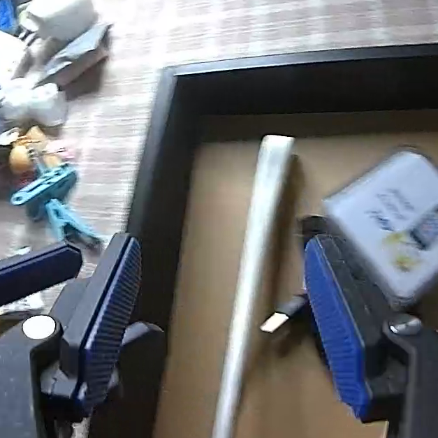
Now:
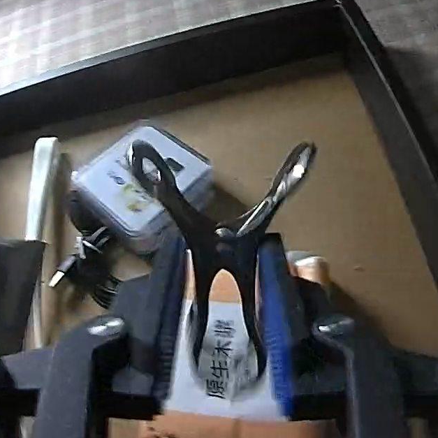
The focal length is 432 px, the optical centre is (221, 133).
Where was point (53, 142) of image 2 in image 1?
[286, 145]
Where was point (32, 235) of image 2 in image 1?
[253, 260]
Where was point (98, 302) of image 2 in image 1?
[321, 355]
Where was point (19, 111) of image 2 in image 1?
[237, 92]
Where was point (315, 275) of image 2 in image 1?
out of view
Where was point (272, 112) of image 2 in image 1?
out of view
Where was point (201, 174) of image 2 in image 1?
out of view
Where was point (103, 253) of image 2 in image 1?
hidden
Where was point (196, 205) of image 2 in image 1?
out of view
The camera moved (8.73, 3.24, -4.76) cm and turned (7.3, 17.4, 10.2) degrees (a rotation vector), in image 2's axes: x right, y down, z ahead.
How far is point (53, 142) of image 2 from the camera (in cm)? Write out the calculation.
Match in image 1: (286, 145)
Lens distortion: too large to triangulate
Depth ≈ 29.7 cm
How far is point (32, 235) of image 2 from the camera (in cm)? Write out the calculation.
Match in image 1: (253, 260)
Lens distortion: too large to triangulate
Depth ≈ 25.5 cm
